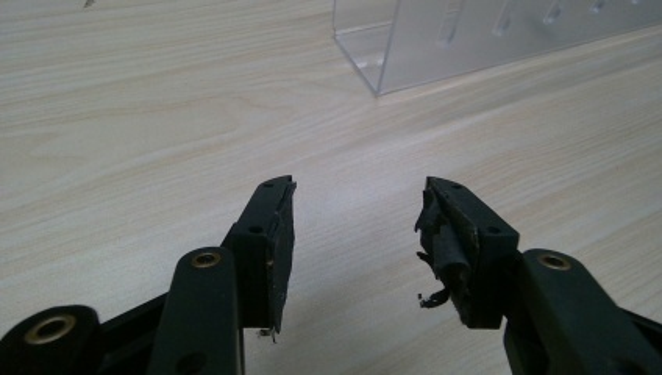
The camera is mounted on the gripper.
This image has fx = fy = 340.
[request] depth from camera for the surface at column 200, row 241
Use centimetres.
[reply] About 14.3 centimetres
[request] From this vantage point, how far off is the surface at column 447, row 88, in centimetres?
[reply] About 20.8 centimetres
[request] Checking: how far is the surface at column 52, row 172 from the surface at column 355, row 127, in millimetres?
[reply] About 148 millimetres
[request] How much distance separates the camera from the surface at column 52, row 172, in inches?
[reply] About 6.2 inches
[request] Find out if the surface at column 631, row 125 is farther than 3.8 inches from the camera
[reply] Yes
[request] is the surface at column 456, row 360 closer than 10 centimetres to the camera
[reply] No
